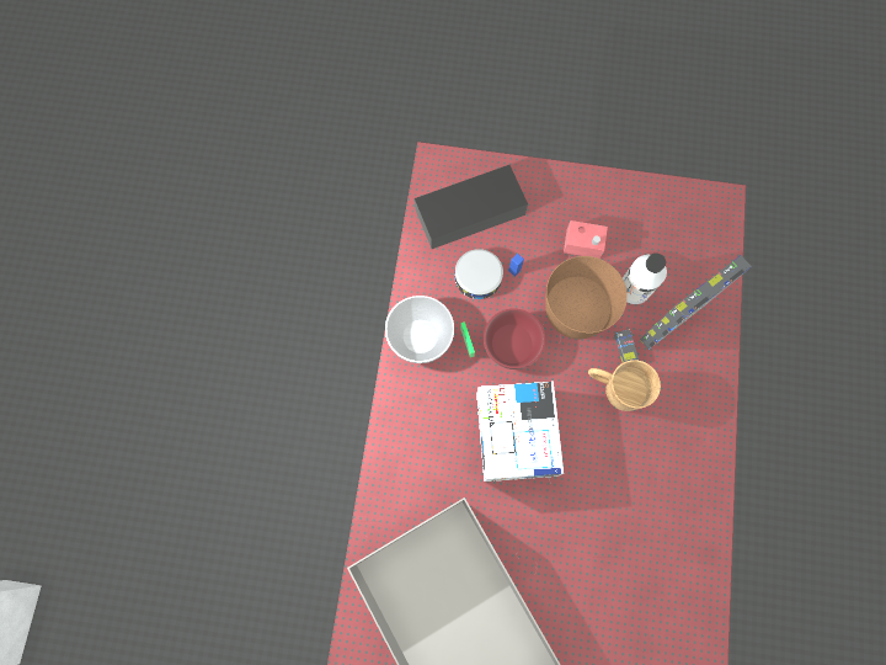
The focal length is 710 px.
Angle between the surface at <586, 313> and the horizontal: 0°
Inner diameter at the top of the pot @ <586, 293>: 0.13 m
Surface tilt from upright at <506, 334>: 89°
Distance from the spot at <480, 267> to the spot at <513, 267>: 0.06 m
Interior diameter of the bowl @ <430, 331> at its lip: 0.11 m
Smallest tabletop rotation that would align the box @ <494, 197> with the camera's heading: 68°
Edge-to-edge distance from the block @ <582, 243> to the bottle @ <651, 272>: 0.05 m
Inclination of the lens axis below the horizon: 75°
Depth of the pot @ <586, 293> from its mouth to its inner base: 0.07 m
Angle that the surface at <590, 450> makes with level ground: 0°
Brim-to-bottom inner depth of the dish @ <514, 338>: 0.04 m
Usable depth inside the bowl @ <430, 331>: 0.05 m
